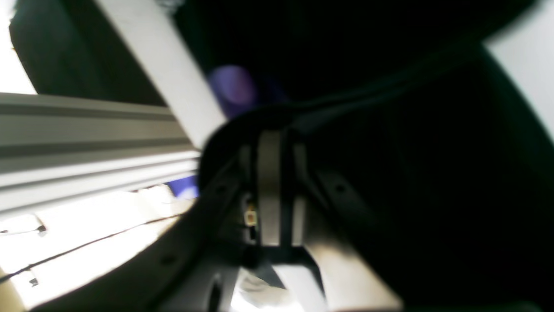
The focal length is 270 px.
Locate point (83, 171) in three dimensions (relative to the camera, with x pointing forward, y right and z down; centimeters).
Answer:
(18.4, -13.0, 1.1)

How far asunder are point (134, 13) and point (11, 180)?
0.482ft

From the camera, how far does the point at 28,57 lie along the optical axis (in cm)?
67.1

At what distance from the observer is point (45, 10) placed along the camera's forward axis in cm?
63.4

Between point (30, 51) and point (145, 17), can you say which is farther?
point (30, 51)

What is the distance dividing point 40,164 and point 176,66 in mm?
108

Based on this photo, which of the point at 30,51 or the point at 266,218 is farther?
the point at 30,51

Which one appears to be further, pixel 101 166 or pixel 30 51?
pixel 30 51

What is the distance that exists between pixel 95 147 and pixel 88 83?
52.7 centimetres

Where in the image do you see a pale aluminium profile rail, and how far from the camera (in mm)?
(63, 153), 172 mm

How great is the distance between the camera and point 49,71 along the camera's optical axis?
2.130ft

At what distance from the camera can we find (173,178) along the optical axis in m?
0.295

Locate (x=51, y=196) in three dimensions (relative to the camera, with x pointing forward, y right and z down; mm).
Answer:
(181, -150, 27)

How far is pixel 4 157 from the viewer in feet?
0.475

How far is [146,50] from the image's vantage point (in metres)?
0.219

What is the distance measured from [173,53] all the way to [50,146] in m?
0.104

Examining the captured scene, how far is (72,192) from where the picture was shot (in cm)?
19.4

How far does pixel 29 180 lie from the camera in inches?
6.11
